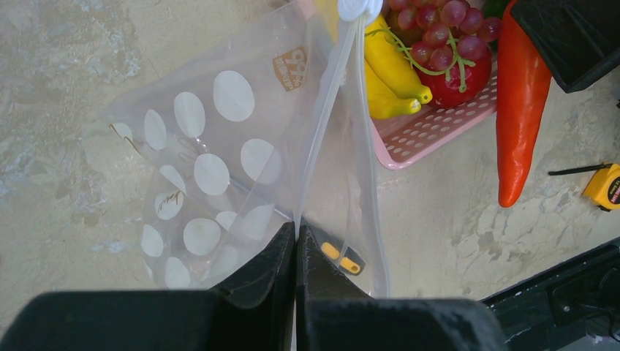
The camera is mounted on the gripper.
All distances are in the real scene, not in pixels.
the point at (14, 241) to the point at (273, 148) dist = 27 cm.
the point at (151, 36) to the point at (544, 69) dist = 34 cm.
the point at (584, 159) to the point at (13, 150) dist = 66 cm.
